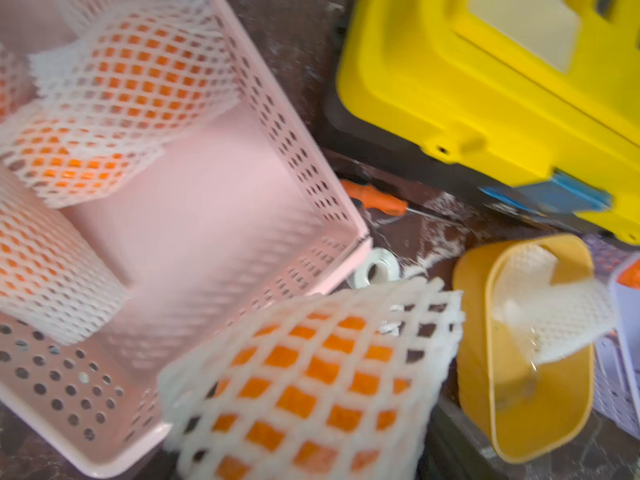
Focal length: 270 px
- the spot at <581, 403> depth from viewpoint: 35 cm
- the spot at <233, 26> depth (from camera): 18 cm
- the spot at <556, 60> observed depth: 14 cm
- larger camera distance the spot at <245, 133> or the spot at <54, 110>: The spot at <245, 133>
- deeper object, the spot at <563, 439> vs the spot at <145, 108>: The spot at <563, 439>
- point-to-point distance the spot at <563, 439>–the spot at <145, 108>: 55 cm
